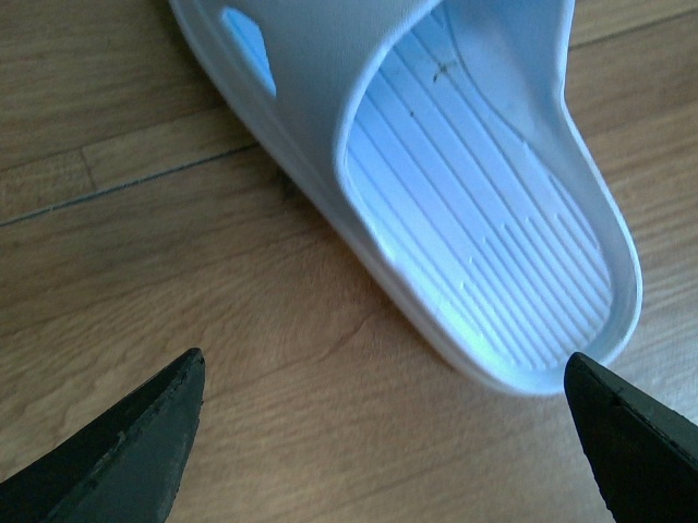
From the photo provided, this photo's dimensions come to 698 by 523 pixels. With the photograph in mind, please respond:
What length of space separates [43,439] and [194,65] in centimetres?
13.8

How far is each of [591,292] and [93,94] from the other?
0.641ft

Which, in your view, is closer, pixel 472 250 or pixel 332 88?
pixel 332 88

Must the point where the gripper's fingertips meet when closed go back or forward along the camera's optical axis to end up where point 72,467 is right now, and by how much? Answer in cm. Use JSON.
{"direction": "back", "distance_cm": 3.8}

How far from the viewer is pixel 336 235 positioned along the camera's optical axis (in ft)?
0.537

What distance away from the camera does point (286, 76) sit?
112mm

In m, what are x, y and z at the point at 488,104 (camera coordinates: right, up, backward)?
(0.050, 0.059, -0.156)

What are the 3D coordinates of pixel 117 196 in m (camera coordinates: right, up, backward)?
(-0.079, 0.024, -0.148)

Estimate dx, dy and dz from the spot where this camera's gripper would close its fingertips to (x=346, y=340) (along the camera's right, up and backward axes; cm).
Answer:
(-0.9, -0.6, -6.6)

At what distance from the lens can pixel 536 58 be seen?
154mm

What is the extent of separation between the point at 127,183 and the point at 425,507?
168 millimetres

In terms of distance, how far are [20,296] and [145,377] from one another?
1.90 inches

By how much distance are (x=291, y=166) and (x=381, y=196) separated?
0.106 feet

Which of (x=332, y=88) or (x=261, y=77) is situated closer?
(x=332, y=88)

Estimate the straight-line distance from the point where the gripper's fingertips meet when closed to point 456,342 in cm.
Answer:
6.5

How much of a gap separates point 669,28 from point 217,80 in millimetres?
189

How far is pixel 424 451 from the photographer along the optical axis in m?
0.175

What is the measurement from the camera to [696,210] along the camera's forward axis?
189mm

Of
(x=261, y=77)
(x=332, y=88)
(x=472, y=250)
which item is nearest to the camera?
(x=332, y=88)

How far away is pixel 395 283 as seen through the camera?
0.500 ft

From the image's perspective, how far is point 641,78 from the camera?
7.14 inches

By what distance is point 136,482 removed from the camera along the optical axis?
0.234 feet

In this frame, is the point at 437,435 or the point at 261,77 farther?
the point at 437,435

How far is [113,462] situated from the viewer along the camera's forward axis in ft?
0.213

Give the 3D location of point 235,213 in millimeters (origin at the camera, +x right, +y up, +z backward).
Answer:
(-41, 19, -156)

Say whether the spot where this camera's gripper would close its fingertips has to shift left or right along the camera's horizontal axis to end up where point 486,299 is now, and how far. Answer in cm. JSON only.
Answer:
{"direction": "right", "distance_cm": 4.3}

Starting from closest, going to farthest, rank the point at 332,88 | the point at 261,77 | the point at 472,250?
the point at 332,88 → the point at 261,77 → the point at 472,250
